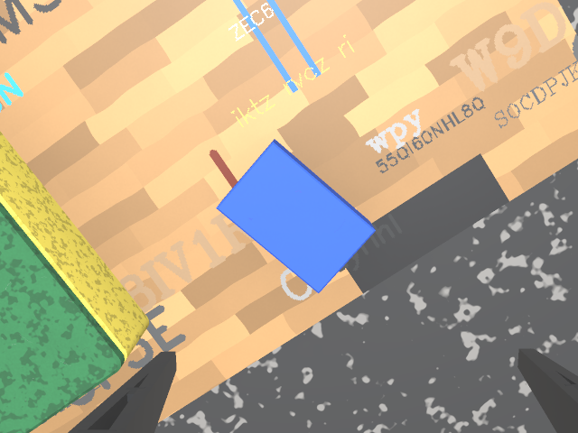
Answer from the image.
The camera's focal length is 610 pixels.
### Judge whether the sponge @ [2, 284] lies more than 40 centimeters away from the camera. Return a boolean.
False

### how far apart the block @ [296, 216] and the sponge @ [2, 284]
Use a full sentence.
A straight line from the block @ [296, 216] to the sponge @ [2, 284] would be 9 centimeters long.

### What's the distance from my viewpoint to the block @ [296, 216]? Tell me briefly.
The camera is separated from the block @ [296, 216] by 21 centimeters.

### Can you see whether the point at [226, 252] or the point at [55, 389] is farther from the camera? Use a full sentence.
As for the point at [226, 252] and the point at [55, 389], the farther away is the point at [226, 252].

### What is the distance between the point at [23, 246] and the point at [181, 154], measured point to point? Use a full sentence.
The point at [23, 246] and the point at [181, 154] are 6 centimeters apart.

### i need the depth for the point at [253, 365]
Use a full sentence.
In this image, the depth of the point at [253, 365] is roughly 24 centimeters.

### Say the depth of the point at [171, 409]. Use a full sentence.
The camera sees the point at [171, 409] at a depth of 24 centimeters.

